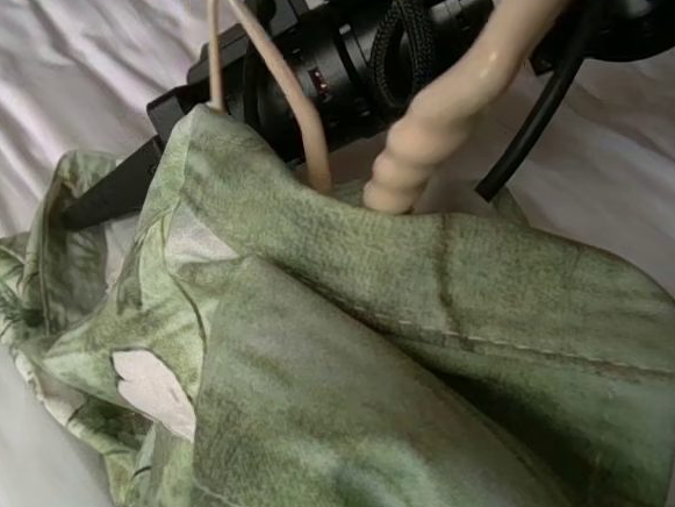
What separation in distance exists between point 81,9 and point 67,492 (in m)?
0.315

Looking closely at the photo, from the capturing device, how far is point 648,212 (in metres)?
0.524

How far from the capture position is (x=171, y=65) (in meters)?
0.475

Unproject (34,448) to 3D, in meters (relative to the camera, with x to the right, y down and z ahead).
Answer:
(-0.135, 0.086, 0.316)

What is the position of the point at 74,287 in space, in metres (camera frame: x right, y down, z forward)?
(-0.125, 0.016, 0.346)

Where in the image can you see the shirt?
[404, 397]

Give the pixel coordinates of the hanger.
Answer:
(519, 0)

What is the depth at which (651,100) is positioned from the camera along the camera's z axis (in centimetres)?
59.7

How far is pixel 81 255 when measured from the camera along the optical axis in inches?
13.95

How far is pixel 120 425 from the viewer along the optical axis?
0.318m

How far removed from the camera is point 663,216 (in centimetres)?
52.6

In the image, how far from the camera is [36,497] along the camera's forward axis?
304 millimetres

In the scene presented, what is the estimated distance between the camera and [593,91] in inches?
22.91
